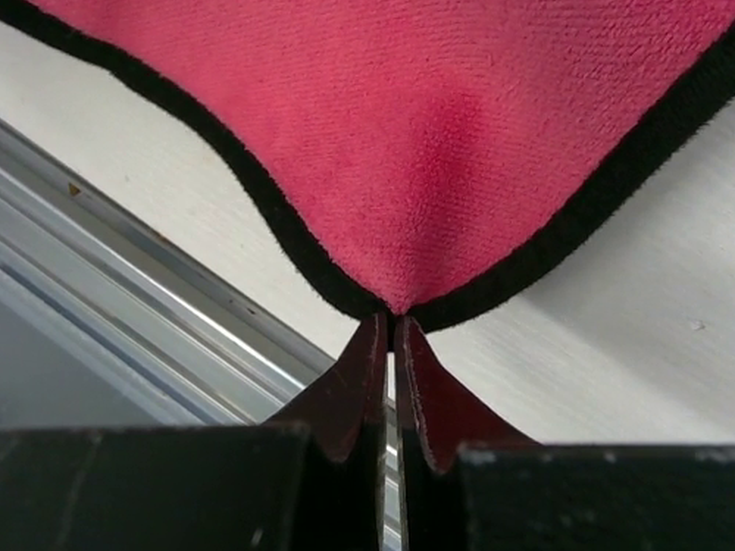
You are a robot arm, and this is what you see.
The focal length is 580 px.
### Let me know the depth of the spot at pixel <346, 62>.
Approximately 15.9 cm.

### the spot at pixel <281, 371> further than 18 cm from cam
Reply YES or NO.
YES

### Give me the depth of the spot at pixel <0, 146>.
Roughly 26.9 cm.

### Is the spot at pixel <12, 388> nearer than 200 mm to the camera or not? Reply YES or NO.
NO

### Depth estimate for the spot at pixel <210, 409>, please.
The spot at pixel <210, 409> sits about 28.4 cm away.

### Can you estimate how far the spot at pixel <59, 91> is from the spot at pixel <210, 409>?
It's about 15.4 cm.

